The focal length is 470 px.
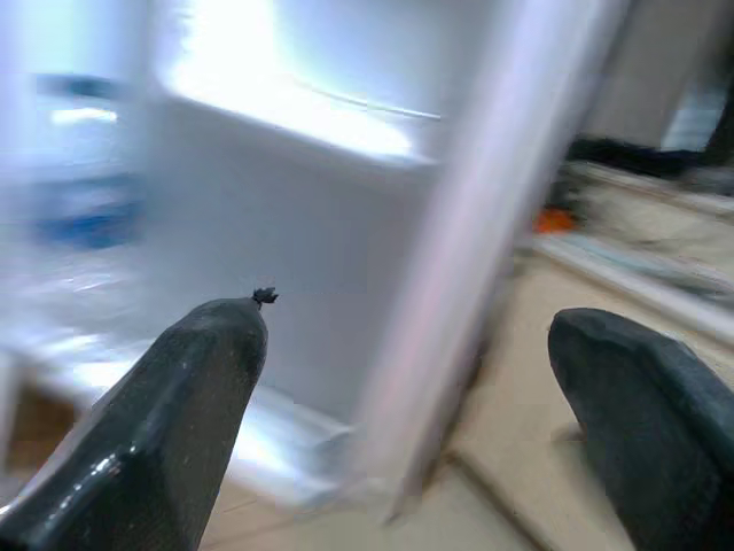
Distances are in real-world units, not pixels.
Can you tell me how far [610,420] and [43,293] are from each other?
1.386 feet

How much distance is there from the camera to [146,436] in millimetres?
57

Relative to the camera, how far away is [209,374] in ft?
0.231

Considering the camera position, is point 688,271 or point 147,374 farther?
point 688,271

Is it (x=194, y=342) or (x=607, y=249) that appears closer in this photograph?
(x=194, y=342)

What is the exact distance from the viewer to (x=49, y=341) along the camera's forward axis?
387 mm

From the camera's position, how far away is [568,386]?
0.096 metres

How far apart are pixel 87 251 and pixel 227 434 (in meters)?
0.353

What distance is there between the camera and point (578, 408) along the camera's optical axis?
0.092 m

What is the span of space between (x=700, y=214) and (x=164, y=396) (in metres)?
1.054

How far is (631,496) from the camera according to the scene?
74 millimetres

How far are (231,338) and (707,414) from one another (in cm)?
7.1

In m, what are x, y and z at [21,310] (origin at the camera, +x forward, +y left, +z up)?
(0.374, 0.282, -0.030)

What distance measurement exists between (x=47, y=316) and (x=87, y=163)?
0.132 metres

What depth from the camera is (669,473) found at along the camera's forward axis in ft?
0.217

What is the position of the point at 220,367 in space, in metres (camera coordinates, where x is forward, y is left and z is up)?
(0.075, 0.024, -0.015)

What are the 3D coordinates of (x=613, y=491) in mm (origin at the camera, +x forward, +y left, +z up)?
(81, -42, -38)

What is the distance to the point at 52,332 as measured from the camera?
0.385m

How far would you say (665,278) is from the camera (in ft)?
2.752

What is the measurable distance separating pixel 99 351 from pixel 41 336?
1.75 inches
